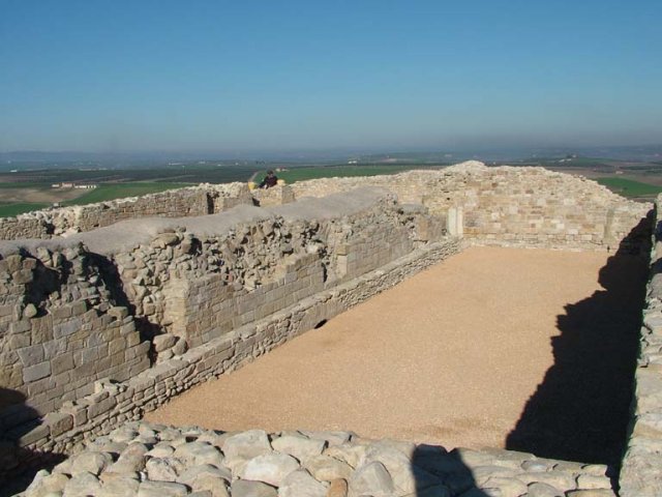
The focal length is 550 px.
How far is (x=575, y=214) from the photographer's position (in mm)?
16500

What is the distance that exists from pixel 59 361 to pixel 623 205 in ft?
50.5

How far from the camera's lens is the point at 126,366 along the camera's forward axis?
684cm

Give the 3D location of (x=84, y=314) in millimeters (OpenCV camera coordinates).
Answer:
(-2825, 752, 6305)

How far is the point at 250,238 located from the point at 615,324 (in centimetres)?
662

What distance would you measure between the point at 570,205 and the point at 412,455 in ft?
47.5

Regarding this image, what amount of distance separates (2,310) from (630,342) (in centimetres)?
889

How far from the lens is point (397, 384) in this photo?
7.62m

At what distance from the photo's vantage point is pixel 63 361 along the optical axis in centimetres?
609

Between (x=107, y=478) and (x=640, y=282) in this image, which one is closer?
(x=107, y=478)

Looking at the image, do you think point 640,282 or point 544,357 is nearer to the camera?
point 544,357

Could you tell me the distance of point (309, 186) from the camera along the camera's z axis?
19500mm

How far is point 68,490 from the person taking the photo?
3898mm

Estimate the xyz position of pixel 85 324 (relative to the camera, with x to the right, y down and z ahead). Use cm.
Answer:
(-282, 87, 632)

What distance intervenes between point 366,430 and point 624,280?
30.8 feet

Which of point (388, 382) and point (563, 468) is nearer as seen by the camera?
point (563, 468)

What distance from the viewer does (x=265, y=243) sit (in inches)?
377

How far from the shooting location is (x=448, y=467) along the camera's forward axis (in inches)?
149

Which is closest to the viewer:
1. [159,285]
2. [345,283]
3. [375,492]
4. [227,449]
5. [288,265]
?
[375,492]

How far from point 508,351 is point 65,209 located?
30.0 feet

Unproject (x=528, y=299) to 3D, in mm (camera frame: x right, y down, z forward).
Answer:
(4135, 1075, 11555)

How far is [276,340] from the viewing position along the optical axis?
9.09m

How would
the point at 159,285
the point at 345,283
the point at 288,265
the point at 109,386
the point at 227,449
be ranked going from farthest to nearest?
the point at 345,283, the point at 288,265, the point at 159,285, the point at 109,386, the point at 227,449
